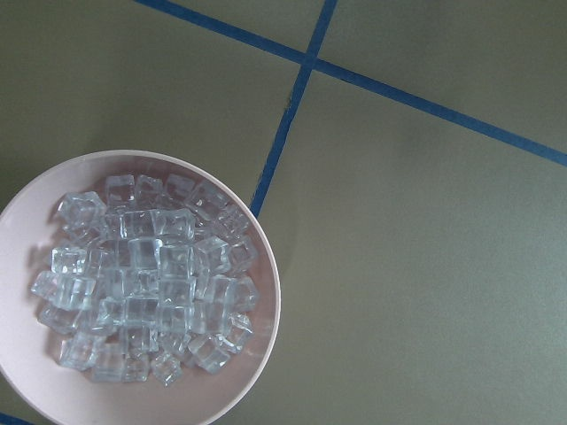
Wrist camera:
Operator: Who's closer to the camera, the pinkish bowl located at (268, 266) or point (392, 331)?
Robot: The closer one is the pinkish bowl located at (268, 266).
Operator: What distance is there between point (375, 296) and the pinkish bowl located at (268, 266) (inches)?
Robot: ~5.4 inches
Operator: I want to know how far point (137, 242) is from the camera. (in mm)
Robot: 309 millimeters, roughly.
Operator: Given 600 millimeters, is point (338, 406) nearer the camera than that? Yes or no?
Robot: yes
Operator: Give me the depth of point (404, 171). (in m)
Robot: 0.368 meters.
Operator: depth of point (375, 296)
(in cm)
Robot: The depth is 37.8 centimeters.
